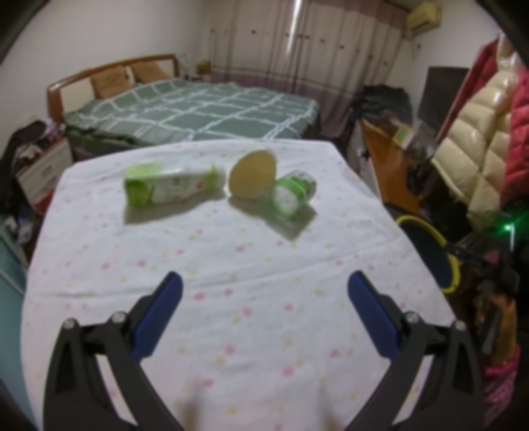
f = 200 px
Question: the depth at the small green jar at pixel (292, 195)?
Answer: about 255 mm

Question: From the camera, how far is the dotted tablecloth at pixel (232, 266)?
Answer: about 217 mm

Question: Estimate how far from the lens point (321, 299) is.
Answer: about 200 mm

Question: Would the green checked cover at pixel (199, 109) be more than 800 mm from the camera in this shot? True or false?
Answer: true

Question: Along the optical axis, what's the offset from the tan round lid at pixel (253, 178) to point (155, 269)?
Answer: about -79 mm

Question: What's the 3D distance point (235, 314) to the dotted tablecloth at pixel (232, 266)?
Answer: about 56 mm

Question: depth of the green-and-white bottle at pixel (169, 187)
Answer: about 249 mm

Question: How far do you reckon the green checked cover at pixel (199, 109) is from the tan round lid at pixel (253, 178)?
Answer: about 1222 mm

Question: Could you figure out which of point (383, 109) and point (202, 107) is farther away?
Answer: point (383, 109)

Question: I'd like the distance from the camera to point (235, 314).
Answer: about 178 mm

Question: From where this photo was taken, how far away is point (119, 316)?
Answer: about 61 mm

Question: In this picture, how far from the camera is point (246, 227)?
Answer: about 260 mm

